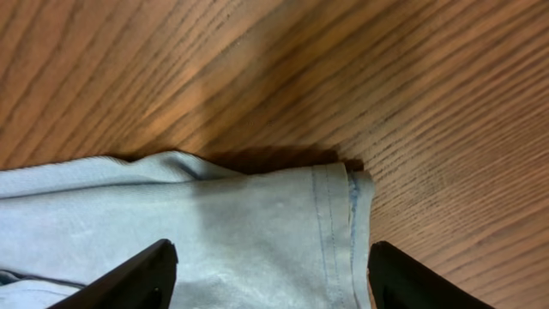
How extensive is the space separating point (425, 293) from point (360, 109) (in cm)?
8.5

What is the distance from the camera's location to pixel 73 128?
14.1 centimetres

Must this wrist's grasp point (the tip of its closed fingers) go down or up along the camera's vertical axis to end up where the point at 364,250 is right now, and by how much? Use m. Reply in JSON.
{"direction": "down", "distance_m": 0.021}

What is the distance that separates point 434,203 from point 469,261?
0.051m

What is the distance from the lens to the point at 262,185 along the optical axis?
142mm

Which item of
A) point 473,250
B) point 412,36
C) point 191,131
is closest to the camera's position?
point 412,36

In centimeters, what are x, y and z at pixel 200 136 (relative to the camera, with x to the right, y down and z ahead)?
(-3.6, -0.9, 13.9)

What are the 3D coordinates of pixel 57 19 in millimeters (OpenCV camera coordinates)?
(-92, -58, 119)

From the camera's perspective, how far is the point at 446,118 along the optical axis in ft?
0.420

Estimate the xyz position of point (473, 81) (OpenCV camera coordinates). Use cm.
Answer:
(8.8, -3.2, 12.0)

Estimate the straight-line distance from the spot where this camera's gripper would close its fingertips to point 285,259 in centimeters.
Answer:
7.1

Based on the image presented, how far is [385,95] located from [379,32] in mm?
27

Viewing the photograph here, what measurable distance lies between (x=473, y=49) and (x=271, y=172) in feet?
0.341

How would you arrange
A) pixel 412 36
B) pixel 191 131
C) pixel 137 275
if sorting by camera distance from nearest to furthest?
pixel 137 275 < pixel 412 36 < pixel 191 131

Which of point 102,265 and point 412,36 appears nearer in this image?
point 412,36

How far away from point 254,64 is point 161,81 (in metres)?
0.044

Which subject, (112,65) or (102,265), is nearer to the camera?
(112,65)

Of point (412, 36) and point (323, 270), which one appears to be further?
point (323, 270)

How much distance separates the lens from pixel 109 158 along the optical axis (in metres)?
0.145

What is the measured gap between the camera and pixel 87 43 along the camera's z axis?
0.402 ft

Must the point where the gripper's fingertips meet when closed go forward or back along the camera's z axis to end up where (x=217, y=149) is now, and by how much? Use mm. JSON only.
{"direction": "forward", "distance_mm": 47}

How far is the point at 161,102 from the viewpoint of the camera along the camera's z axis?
0.132 m

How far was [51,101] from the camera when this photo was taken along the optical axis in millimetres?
135

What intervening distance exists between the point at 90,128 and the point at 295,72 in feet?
0.349

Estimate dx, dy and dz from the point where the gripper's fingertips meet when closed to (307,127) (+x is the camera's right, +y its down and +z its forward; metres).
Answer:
(0.017, -0.047, 0.039)

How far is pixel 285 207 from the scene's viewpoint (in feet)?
0.480

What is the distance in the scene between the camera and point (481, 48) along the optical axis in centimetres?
11.5
